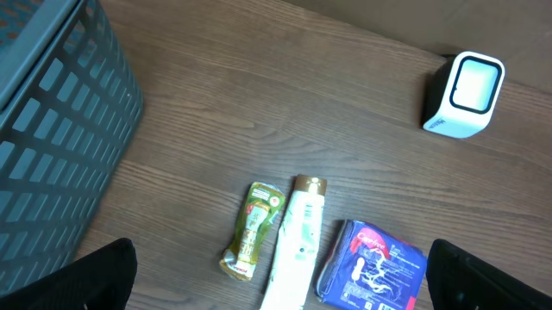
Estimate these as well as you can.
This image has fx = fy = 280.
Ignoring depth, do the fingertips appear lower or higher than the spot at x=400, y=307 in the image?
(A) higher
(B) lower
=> (A) higher
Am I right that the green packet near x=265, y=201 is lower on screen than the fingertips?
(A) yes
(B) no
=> (B) no
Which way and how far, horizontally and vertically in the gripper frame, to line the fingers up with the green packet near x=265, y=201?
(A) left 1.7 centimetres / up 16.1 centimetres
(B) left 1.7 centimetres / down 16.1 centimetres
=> (B) left 1.7 centimetres / down 16.1 centimetres
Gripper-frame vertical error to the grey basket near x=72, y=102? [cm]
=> up 0.5 centimetres
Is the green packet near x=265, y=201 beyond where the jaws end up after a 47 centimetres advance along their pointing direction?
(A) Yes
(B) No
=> (B) No
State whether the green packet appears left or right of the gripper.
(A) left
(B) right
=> (A) left
